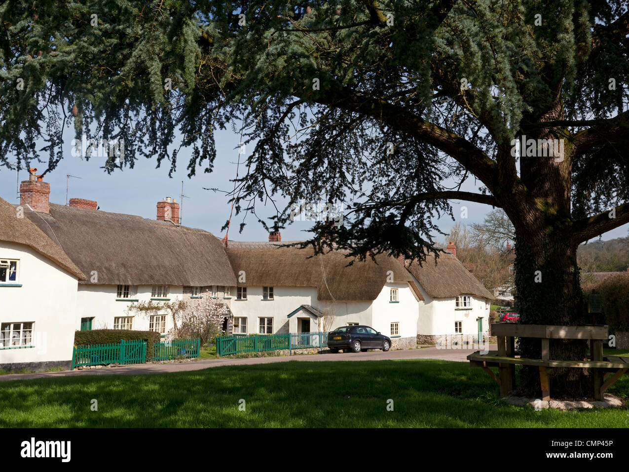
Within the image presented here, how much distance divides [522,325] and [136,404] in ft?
19.6

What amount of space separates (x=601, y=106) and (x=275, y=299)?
3354 centimetres

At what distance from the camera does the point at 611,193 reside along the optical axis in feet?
39.3

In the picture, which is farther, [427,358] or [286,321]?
[286,321]

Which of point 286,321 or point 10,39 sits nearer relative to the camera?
point 10,39

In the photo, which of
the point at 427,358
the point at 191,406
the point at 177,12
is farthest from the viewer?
the point at 427,358

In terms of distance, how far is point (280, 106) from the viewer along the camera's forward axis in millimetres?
9690

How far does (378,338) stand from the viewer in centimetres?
3586

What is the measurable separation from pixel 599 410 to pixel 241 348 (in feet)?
88.9

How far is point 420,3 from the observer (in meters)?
6.16

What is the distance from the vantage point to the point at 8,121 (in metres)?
6.86

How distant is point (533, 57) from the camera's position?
6976mm

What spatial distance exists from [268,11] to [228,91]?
254 cm

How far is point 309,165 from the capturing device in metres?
11.4

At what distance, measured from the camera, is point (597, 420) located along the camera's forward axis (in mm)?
6836

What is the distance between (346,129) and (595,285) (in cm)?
2914

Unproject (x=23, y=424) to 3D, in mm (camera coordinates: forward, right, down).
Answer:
(6785, -3685, 2394)

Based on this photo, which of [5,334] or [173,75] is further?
[5,334]

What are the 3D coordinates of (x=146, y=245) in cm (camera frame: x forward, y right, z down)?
(3586, -1125, 65)

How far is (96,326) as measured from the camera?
30.8 meters

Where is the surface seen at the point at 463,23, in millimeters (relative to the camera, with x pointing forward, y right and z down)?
(6001, 1683, -2385)

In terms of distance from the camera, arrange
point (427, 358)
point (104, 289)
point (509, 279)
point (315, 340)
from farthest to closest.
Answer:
point (509, 279)
point (315, 340)
point (104, 289)
point (427, 358)
